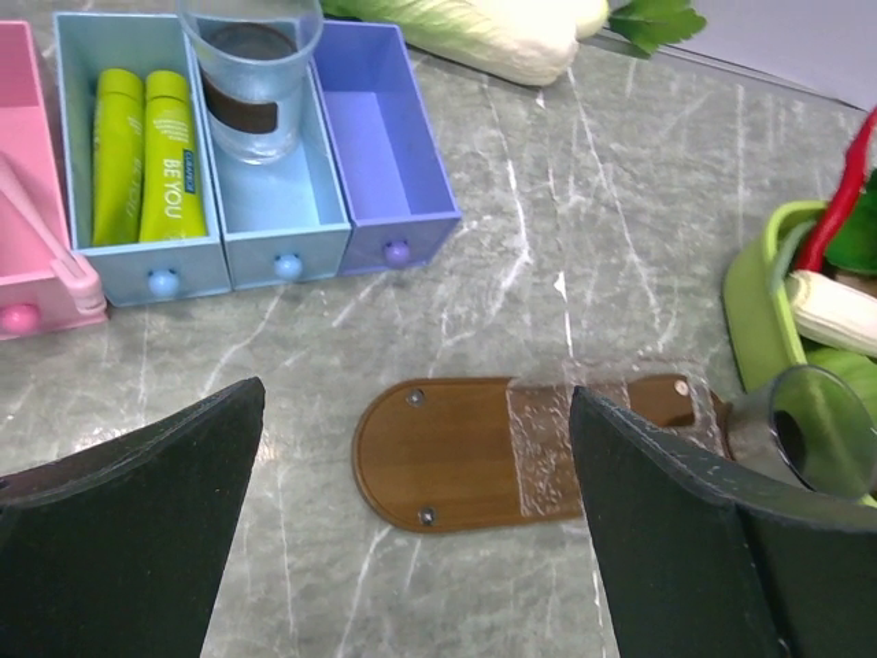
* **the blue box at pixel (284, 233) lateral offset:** left 8.4 centimetres
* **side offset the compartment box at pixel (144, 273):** left 16.7 centimetres
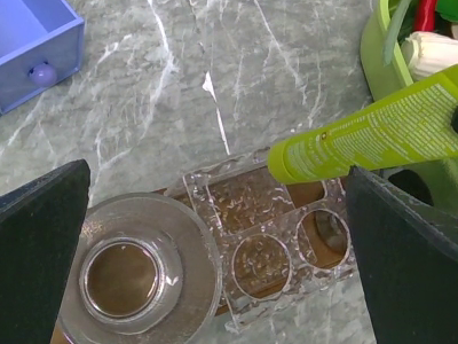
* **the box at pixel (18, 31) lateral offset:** left 17.6 centimetres
